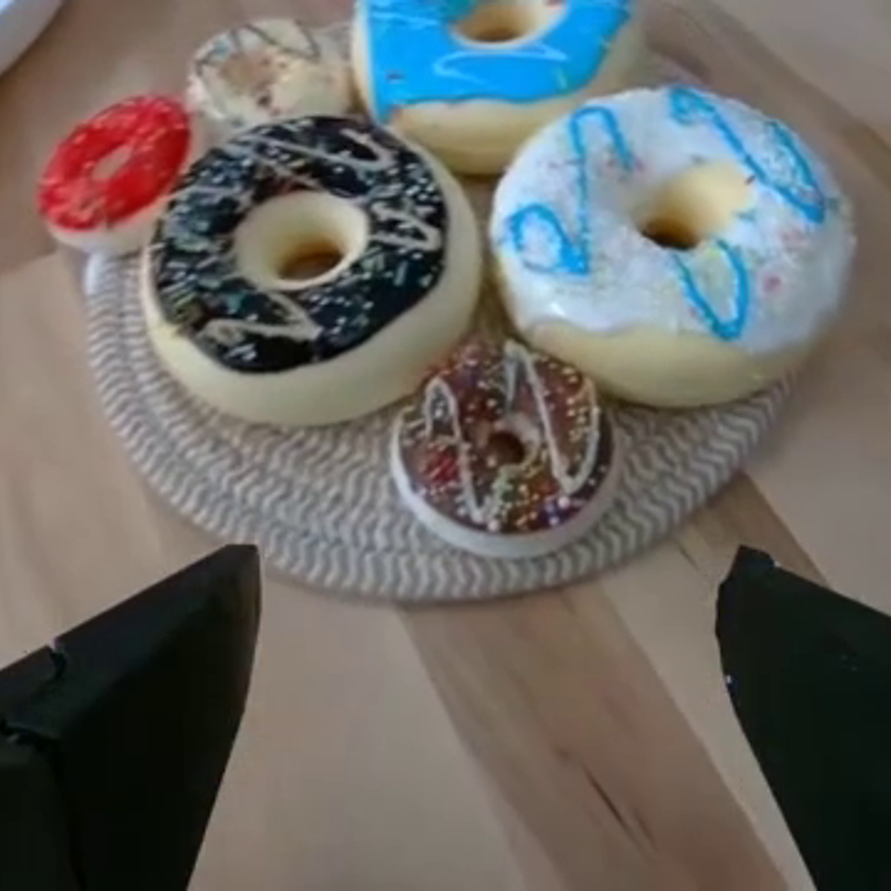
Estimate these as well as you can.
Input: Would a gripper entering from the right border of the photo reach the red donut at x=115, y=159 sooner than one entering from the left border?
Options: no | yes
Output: no
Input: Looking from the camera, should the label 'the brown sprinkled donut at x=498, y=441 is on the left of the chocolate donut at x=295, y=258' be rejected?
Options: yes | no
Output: yes
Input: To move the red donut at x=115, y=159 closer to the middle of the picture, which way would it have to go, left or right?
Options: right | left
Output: right
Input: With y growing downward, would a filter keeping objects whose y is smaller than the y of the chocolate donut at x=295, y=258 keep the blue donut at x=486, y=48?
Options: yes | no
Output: yes
